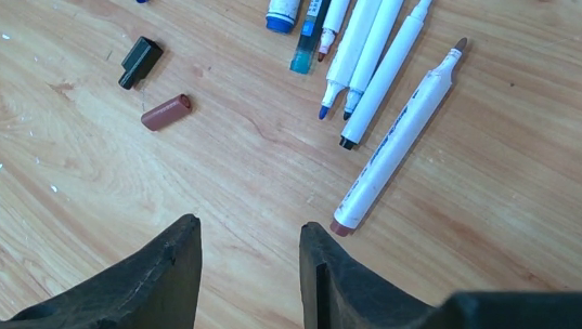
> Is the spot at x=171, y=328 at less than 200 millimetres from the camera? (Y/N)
Y
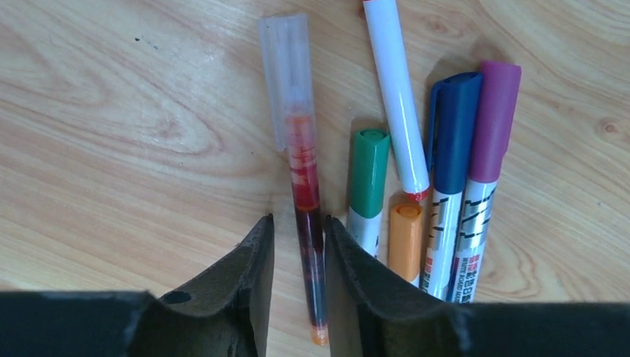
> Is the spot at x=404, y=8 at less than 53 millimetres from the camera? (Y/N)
N
